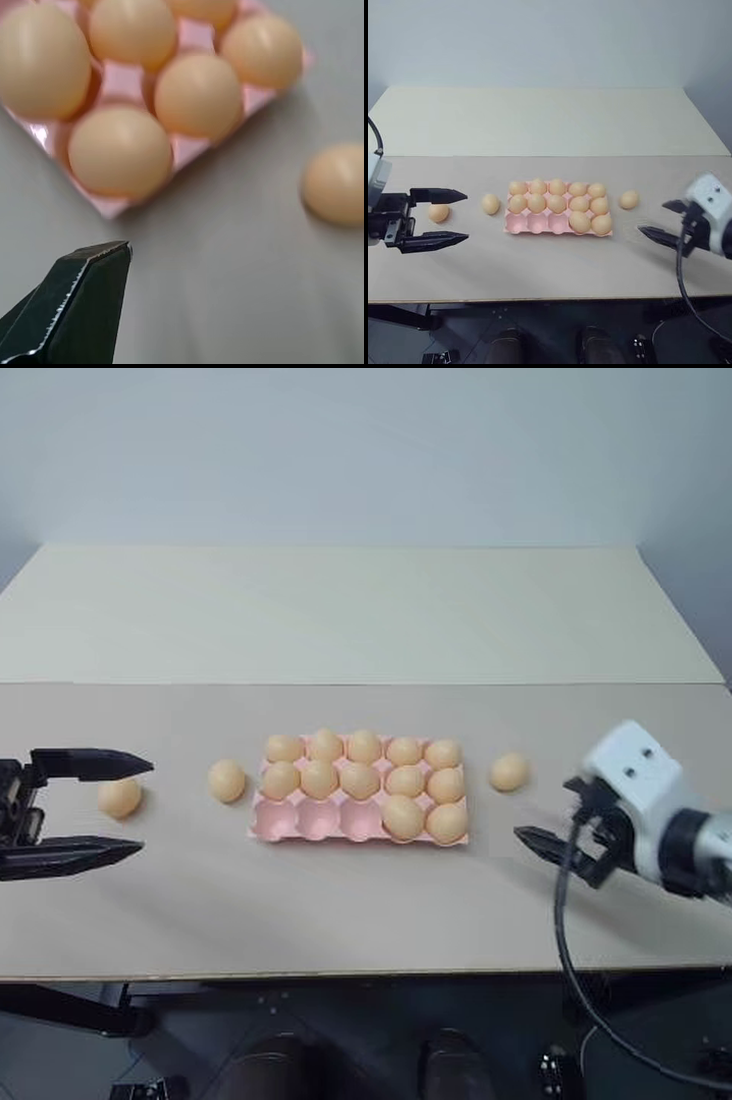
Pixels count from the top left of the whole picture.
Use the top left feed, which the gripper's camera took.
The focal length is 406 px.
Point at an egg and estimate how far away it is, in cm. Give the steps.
Pixel: (353, 184)
Edges: (351, 143), (351, 226)
Apparent span = 226 − 143 = 83 px
True span ≈ 3.9 cm
Depth = focal length × true span ÷ apparent span = 406 × 3.9 ÷ 83 = 19.1 cm
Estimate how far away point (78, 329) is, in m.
0.07
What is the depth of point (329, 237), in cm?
19.9
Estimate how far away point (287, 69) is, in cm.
19.6
